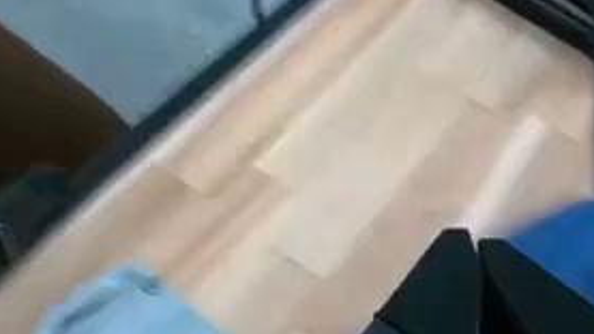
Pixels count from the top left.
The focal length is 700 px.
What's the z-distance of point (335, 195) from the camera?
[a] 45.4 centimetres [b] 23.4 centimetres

[a]

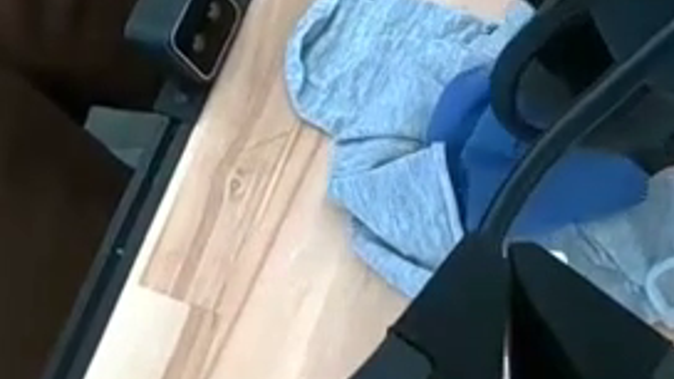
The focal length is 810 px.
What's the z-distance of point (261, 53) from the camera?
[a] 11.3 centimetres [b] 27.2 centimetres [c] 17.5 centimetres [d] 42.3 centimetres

[d]

